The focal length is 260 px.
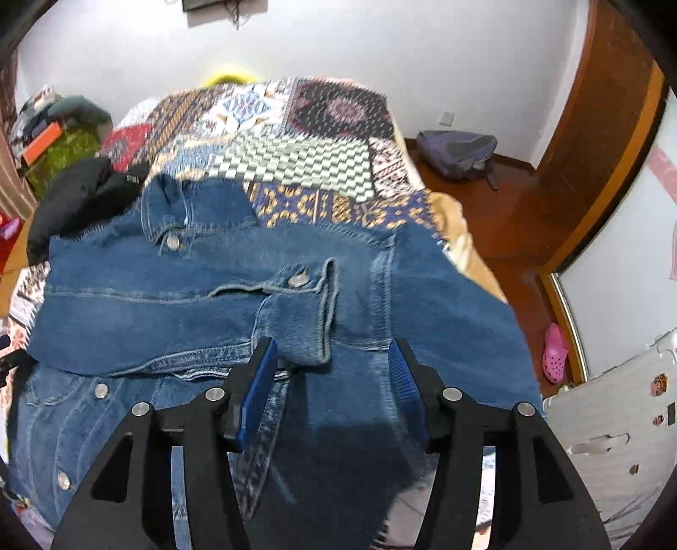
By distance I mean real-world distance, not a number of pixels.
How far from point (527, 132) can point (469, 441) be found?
211.9cm

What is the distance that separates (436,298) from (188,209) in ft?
1.020

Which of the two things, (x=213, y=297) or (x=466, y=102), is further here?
(x=466, y=102)

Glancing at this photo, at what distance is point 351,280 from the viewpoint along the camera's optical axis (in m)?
0.209

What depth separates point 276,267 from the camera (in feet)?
0.827

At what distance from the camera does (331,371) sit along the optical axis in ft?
0.515

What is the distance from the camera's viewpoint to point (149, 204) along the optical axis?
0.282 metres

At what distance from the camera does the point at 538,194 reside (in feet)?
4.450

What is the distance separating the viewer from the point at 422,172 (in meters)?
1.295

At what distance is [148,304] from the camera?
232 mm

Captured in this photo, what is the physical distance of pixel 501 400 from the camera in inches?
6.44

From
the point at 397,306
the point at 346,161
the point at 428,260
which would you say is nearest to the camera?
the point at 397,306

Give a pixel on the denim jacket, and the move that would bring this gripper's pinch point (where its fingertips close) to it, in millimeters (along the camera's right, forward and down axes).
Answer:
[262,305], offset (-49, 51, -20)

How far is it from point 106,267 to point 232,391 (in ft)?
1.067

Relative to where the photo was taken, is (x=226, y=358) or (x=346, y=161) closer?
(x=226, y=358)

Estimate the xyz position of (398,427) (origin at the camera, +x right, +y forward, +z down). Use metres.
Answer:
(0.038, 0.130, 0.084)

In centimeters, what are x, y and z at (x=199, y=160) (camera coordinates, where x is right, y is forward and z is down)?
(-21.7, 36.0, -19.9)

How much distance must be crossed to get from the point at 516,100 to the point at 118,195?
6.545ft
